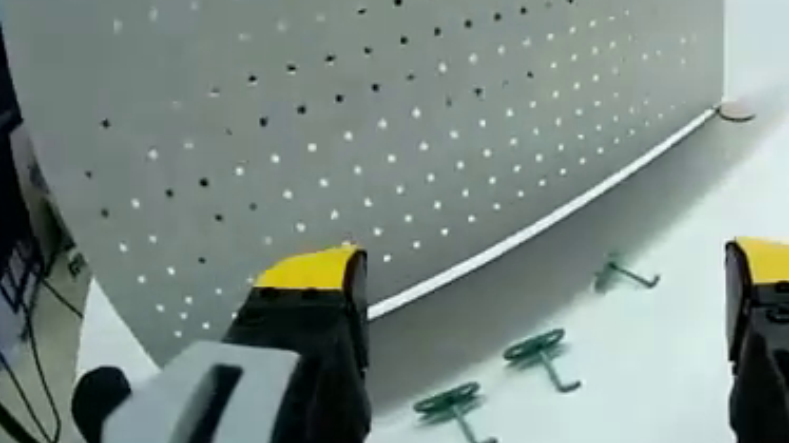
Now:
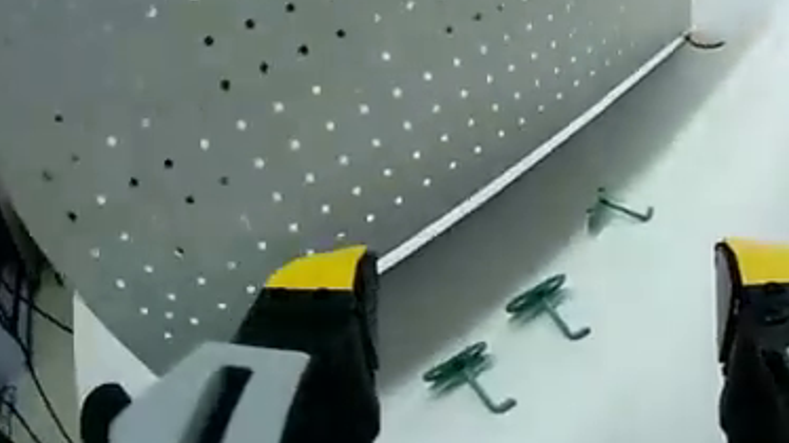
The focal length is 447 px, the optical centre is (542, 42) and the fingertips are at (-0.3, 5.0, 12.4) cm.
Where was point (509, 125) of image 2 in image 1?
[529, 186]
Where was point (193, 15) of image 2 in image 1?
[238, 54]
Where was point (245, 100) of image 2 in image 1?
[281, 137]
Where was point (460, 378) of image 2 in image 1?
[448, 414]
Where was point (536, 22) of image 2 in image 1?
[563, 90]
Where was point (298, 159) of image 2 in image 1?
[325, 195]
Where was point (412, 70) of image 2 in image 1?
[440, 127]
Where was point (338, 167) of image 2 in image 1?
[362, 208]
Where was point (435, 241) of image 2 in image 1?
[446, 288]
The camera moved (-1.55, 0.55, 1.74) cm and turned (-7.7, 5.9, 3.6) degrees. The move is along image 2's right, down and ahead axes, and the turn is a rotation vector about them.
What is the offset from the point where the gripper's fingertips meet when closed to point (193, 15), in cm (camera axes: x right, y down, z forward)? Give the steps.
Same point in image 1: (238, 54)
Lens distortion: too large to triangulate
Depth by eye ~ 17.6 cm
Right of the camera ~ -17.8 cm
Down from the camera ~ -1.3 cm
From the fingertips = (right, down, depth) - fingertips = (-17.8, -1.3, 17.6) - (-0.3, 5.0, 12.4) = (-17.5, -6.3, 5.2) cm
Between the fingers? no
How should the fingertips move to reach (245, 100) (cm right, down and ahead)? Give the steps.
Same point in image 1: (281, 137)
Lens distortion: too large to triangulate
Depth by eye ~ 20.5 cm
Right of the camera ~ -16.3 cm
Down from the camera ~ 3.2 cm
From the fingertips = (right, down, depth) - fingertips = (-16.3, 3.2, 20.5) - (-0.3, 5.0, 12.4) = (-16.0, -1.8, 8.1) cm
Between the fingers? no
